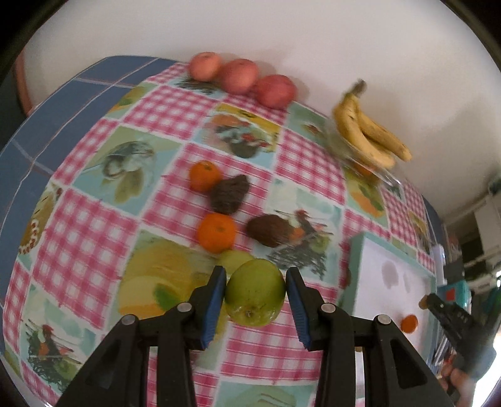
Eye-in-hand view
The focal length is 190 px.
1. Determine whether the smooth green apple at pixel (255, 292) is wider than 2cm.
yes
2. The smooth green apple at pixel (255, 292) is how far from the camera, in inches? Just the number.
3.8
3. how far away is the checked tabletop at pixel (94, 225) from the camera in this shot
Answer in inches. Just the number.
6.1
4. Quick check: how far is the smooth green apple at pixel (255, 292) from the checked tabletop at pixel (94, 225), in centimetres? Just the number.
18.6
